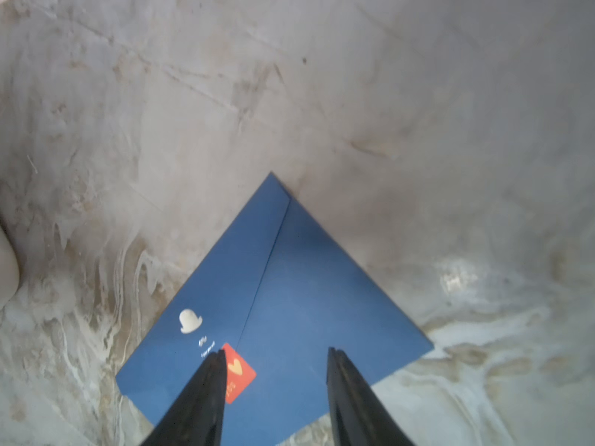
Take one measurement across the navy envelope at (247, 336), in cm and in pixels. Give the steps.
Actual size ≈ 10.9 cm
Opposite edges: (190, 276), (321, 415)
Apparent size = √((321 − 190)² + (415 − 276)²) = 191 px
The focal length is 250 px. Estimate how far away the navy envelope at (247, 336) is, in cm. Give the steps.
Distance from the camera = focal length × actual size ÷ apparent size = 250 × 10.9 ÷ 191 = 14.3 cm
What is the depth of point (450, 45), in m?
0.091
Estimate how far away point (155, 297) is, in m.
0.176
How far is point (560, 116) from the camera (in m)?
0.084
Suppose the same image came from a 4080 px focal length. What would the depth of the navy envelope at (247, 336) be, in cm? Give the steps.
Distance from the camera = focal length × actual size ÷ apparent size = 4080 × 10.9 ÷ 191 = 232.8 cm
